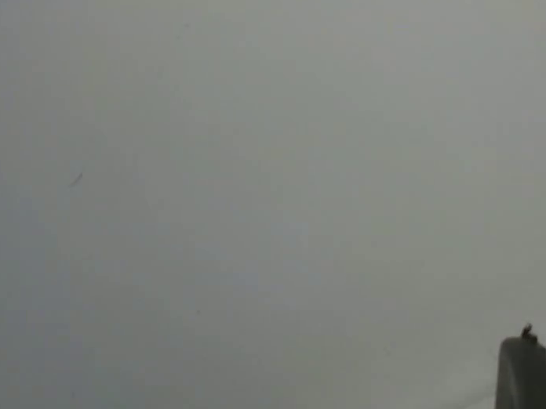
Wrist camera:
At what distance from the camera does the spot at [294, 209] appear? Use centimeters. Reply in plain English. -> 72.4 centimeters, roughly.
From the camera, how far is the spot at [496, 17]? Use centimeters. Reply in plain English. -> Looks like 65.4 centimeters.
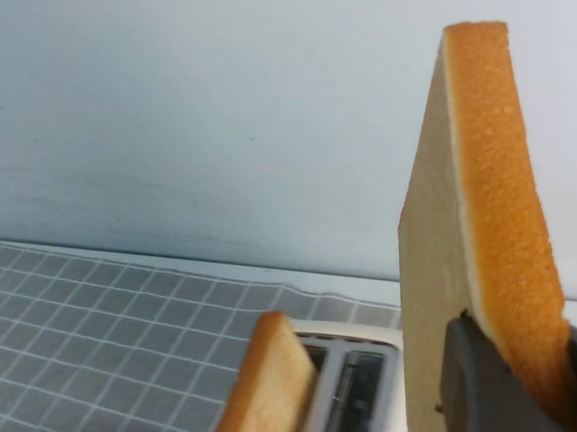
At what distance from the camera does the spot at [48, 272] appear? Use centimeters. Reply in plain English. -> 79.8 centimeters, roughly.
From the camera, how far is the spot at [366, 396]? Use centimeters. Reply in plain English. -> Looks like 35.6 centimeters.
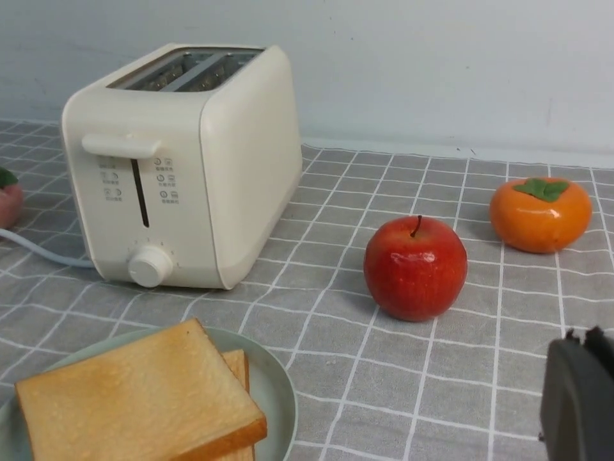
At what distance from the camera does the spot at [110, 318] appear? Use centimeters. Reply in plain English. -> 47.7 centimeters, roughly.
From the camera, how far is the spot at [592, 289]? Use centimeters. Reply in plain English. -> Looks like 46.9 centimeters.
